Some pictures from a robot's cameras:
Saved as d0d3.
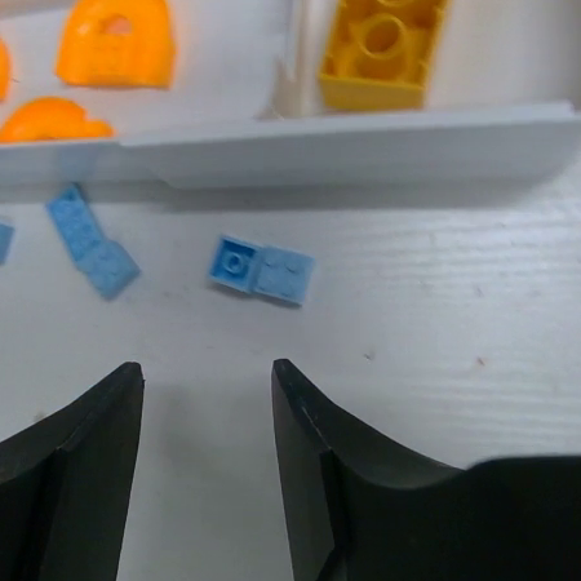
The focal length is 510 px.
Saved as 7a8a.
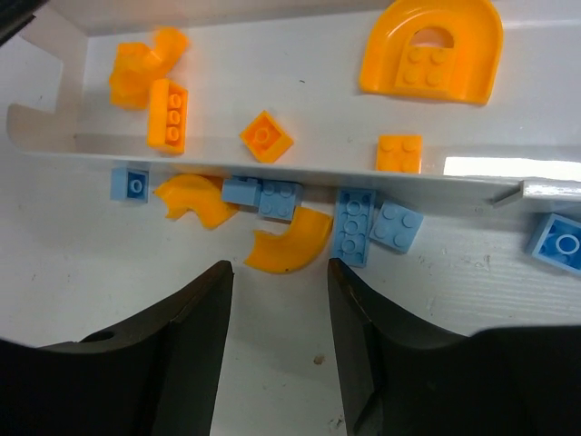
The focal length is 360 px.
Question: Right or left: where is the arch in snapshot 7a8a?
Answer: right

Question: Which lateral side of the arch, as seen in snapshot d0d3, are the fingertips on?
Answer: right

